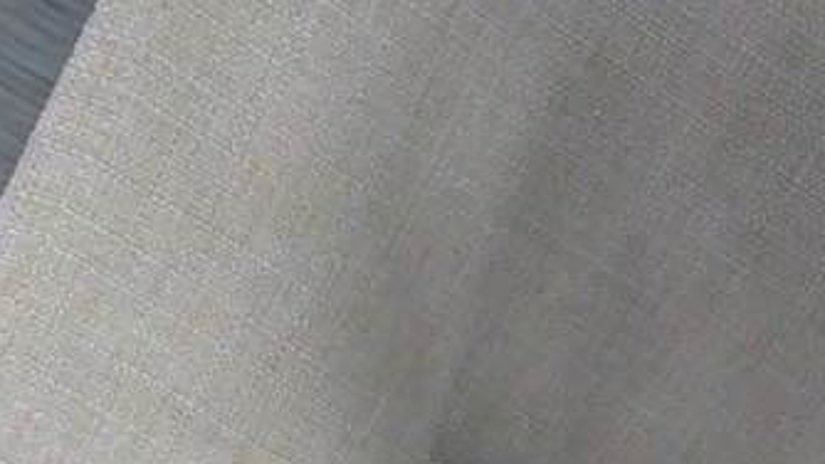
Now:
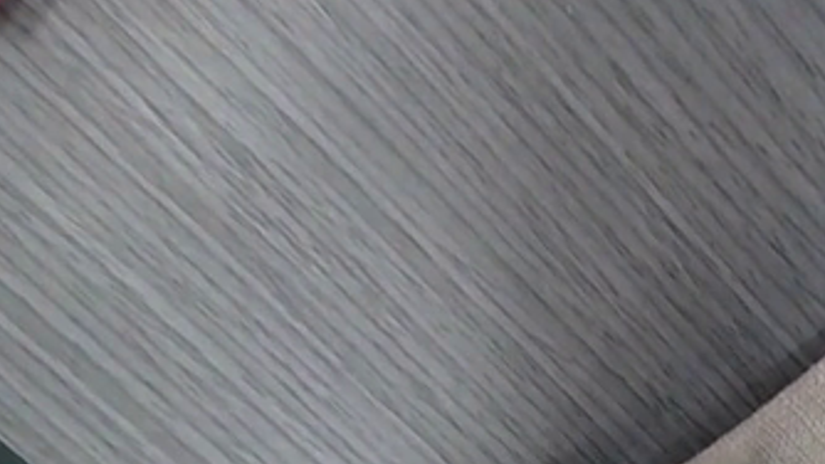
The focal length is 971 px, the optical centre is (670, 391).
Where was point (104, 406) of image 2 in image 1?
out of view
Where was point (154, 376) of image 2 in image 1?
out of view
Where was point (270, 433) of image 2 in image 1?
out of view
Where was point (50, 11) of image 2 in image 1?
out of view
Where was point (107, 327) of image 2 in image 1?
out of view
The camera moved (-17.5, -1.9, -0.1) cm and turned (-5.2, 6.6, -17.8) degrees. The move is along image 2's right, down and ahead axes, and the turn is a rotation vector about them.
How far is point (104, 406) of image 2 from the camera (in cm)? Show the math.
Match in image 1: out of view, so can't triangulate
Estimated depth: about 15.0 cm
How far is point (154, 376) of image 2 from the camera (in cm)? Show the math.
Match in image 1: out of view, so can't triangulate
Estimated depth: about 14.8 cm
